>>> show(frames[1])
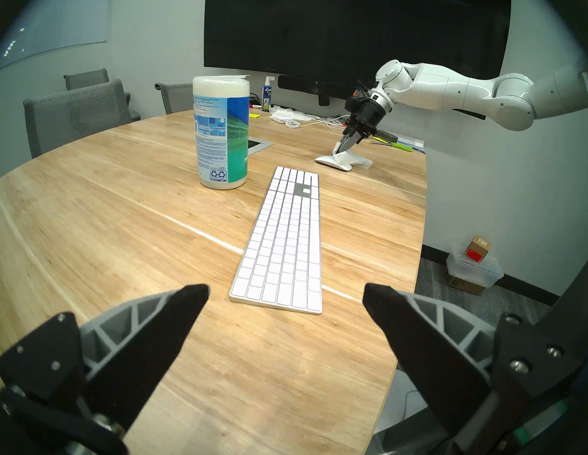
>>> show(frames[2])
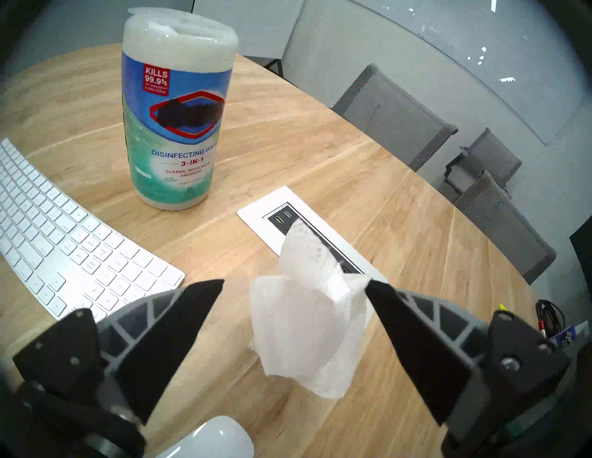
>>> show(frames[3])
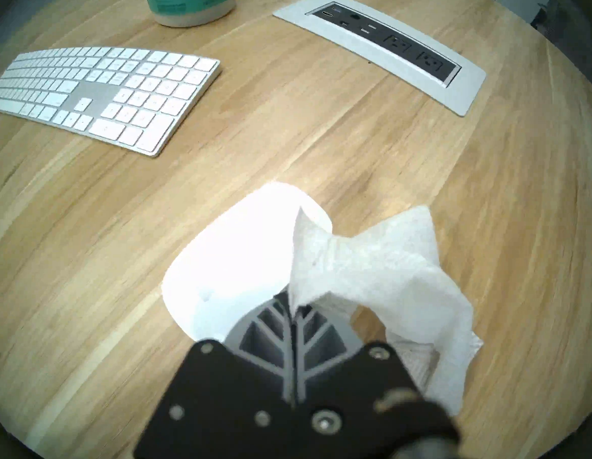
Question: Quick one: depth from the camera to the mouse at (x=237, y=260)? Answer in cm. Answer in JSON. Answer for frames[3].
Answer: {"value_cm": 14.3}

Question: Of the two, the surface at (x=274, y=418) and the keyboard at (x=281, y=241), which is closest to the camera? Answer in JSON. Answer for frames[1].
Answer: {"value": "surface at (x=274, y=418)"}

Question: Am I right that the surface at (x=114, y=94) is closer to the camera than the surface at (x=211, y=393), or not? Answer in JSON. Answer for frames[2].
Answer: {"value": false}

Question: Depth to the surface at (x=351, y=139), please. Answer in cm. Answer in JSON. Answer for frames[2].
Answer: {"value_cm": 66.7}

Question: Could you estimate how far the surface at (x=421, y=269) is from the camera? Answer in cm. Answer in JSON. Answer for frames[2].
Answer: {"value_cm": 42.4}

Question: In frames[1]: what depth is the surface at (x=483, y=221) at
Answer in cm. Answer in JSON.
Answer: {"value_cm": 131.5}

